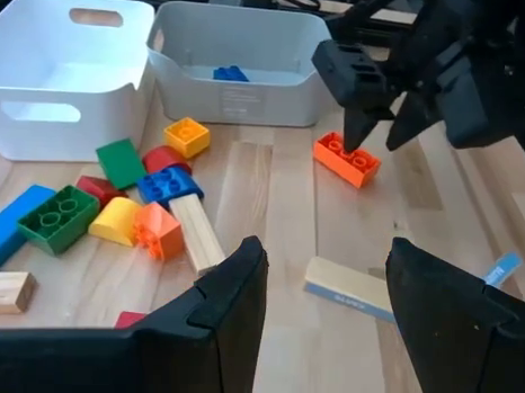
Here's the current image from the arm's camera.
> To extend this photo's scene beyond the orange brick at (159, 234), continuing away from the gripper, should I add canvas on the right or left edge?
left
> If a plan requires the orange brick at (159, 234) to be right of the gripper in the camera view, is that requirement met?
no
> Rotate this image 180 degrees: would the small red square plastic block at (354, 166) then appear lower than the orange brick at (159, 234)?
yes
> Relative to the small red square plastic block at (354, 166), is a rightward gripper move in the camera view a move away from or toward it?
toward
